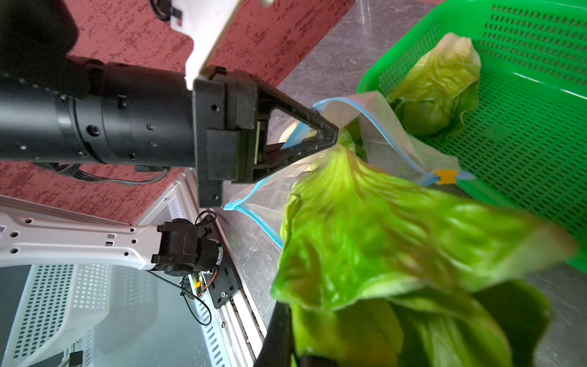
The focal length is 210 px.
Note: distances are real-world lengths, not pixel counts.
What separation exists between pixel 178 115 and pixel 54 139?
0.059 metres

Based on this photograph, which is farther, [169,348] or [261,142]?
[169,348]

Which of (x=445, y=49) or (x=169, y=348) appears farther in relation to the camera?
(x=169, y=348)

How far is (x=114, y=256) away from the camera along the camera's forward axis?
30.5 cm

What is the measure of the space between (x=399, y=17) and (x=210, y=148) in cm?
62.4

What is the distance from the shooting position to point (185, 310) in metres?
0.466

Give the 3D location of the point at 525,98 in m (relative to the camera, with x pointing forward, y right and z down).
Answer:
(0.324, 0.373, -0.119)

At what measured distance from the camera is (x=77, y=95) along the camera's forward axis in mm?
99

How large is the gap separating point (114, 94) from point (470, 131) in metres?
0.456

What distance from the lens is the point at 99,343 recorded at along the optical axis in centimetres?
54.2

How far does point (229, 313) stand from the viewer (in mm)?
417

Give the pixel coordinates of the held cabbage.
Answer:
[381, 238]

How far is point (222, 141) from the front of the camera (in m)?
0.102

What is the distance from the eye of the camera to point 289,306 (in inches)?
3.14

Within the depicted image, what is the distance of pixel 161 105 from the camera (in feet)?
0.365

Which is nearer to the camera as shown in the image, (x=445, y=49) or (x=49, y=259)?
(x=49, y=259)

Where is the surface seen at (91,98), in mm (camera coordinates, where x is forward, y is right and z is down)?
(103, -99, -38)

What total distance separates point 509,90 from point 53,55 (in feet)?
1.745
